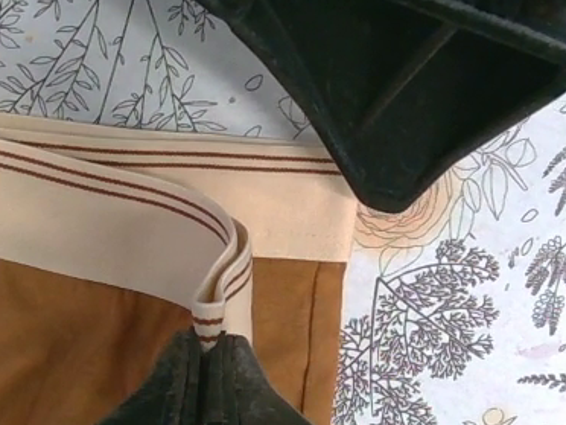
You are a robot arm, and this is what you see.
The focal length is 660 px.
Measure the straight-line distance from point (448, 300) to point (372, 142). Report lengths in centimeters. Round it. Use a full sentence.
The direct distance between point (448, 300) and point (372, 142) works out to 8 cm.

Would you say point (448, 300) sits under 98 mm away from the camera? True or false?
False

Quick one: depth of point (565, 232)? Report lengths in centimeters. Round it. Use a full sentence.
The z-distance from the camera to point (565, 232) is 22 cm.

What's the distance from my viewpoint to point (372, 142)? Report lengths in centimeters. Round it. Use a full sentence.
Along the camera's viewing axis, point (372, 142) is 16 cm out.

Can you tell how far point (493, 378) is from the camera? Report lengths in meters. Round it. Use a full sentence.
From the lens, point (493, 378) is about 0.23 m away.

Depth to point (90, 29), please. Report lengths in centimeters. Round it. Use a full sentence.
Point (90, 29) has a depth from the camera of 19 cm.

